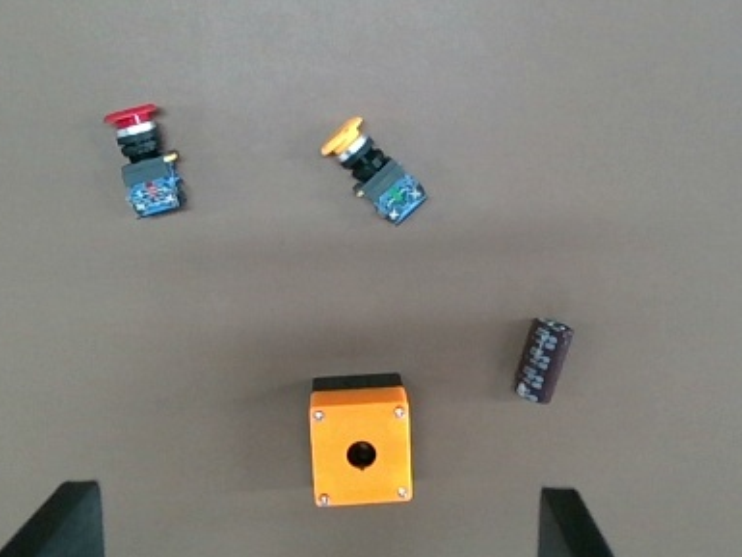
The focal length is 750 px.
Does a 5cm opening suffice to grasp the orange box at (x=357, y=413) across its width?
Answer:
No.
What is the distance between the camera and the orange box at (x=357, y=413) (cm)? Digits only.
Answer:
54.1
